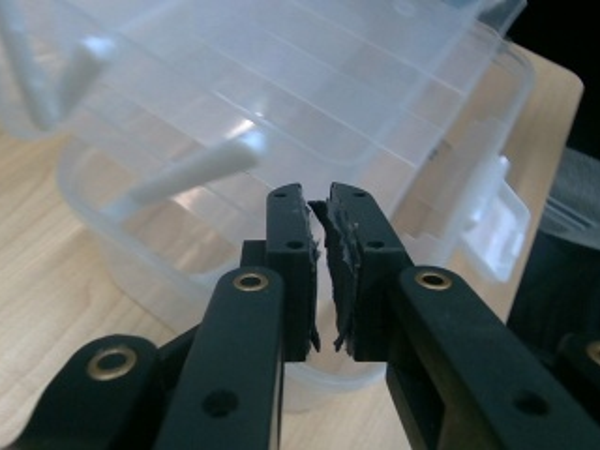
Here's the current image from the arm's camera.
Operator: Would you say the spot at (430, 394) is behind the spot at (32, 370), depth-wise, from the camera's view? (Y/N)
Robot: N
Operator: Give me the range from the camera to the spot at (392, 432). In inches, please.
Robot: 10.0 in
Operator: The spot at (400, 353) and the spot at (32, 370): distance in inches?
Robot: 9.4 in
